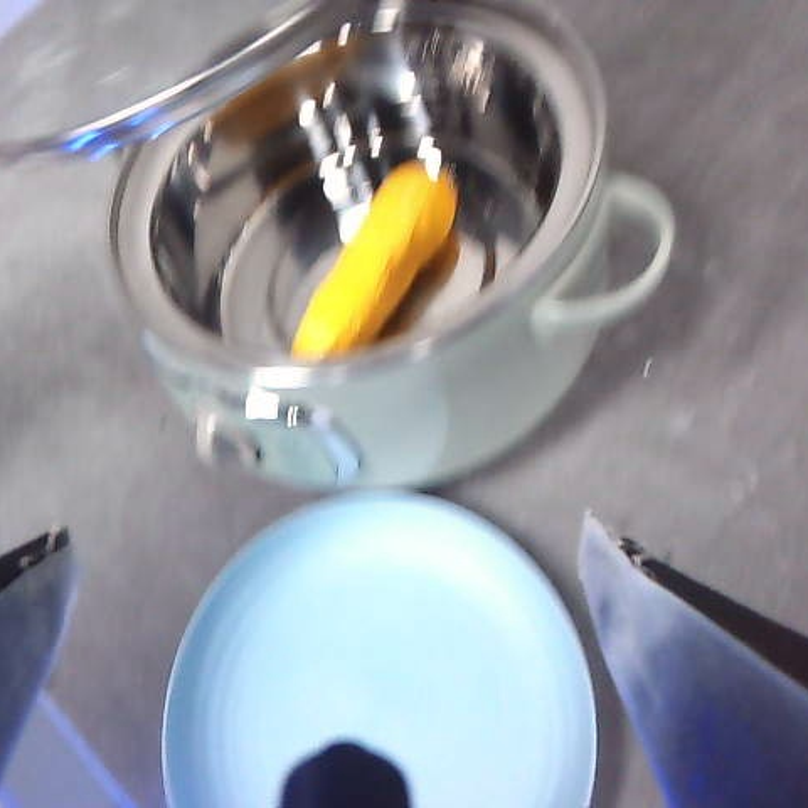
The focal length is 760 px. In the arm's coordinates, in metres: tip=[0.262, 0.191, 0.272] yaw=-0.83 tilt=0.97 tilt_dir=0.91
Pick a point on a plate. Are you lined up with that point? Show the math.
Plate: at (379, 659)
Spot straight below the gripper: (456, 761)
Gap right in the image ≈ -0.034 m
Gap up in the image ≈ 0.046 m
Image right, in the arm's axes = (cos(yaw), sin(yaw)) = (cos(-0.83), sin(-0.83)) = (0.675, -0.738)
Image up, in the arm's axes = (-sin(yaw), cos(yaw)) = (0.738, 0.675)
Move = gap right × image right + gap up × image up = -0.034 × (0.675, -0.738) + 0.046 × (0.738, 0.675) = (0.011, 0.056) m
Target = tip + move = (0.262, 0.191) + (0.011, 0.056) = (0.273, 0.247) m
Length of the move = √(0.011² + 0.056²) = 0.057 m
Lined up (within 0.02 m)? 0.057 ≥ 0.02, so no
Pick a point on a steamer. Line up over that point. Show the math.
Steamer: at (455, 406)
Spot straight below the gripper: (456, 761)
Gap right in the image ≈ 0.018 m
Gap up in the image ≈ 0.129 m
Image right, in the arm's axes = (cos(yaw), sin(yaw)) = (cos(-0.83), sin(-0.83)) = (0.675, -0.738)
Image up, in the arm's axes = (-sin(yaw), cos(yaw)) = (0.738, 0.675)
Move = gap right × image right + gap up × image up = 0.018 × (0.675, -0.738) + 0.129 × (0.738, 0.675) = (0.107, 0.074) m
Target = tip + move = (0.262, 0.191) + (0.107, 0.074) = (0.369, 0.265) m
Length of the move = √(0.107² + 0.074²) = 0.130 m
Lined up before the move (within 0.02 m)? 0.130 ≥ 0.02, so no
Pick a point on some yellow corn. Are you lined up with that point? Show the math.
Yellow corn: at (374, 256)
Spot straight below the gripper: (456, 761)
Gap right in the image ≈ -0.016 m
Gap up in the image ≈ 0.222 m
Image right, in the arm's axes = (cos(yaw), sin(yaw)) = (cos(-0.83), sin(-0.83)) = (0.675, -0.738)
Image up, in the arm's axes = (-sin(yaw), cos(yaw)) = (0.738, 0.675)
Move = gap right × image right + gap up × image up = -0.016 × (0.675, -0.738) + 0.222 × (0.738, 0.675) = (0.153, 0.162) m
Target = tip + move = (0.262, 0.191) + (0.153, 0.162) = (0.415, 0.353) m
Length of the move = √(0.153² + 0.162²) = 0.223 m
Lined up (within 0.02 m)? 0.223 ≥ 0.02, so no
